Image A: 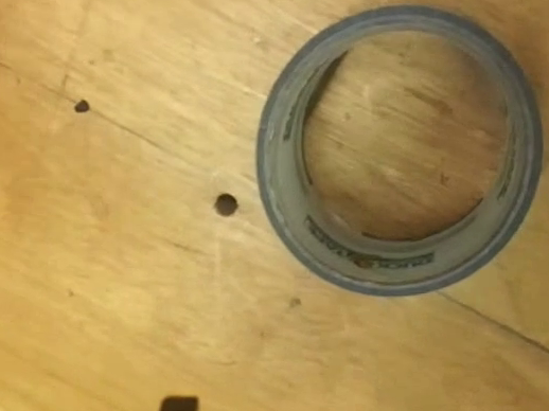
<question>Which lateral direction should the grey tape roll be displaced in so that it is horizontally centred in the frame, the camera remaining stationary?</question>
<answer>left</answer>
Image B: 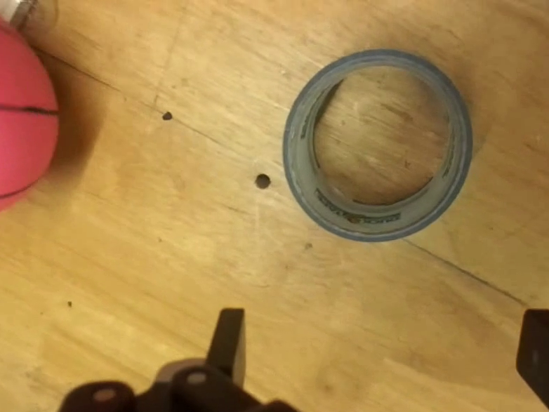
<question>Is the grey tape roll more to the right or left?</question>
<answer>right</answer>
